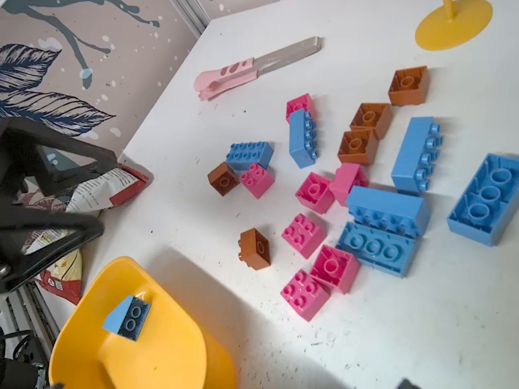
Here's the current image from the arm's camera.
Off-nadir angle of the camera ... 47 degrees
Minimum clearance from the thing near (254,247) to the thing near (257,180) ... 6.4 cm
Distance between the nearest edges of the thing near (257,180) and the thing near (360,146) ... 9.1 cm
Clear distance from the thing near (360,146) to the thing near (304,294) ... 12.1 cm
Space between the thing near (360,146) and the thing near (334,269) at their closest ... 9.3 cm
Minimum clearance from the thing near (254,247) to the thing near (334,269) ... 5.8 cm
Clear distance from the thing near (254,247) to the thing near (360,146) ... 11.4 cm
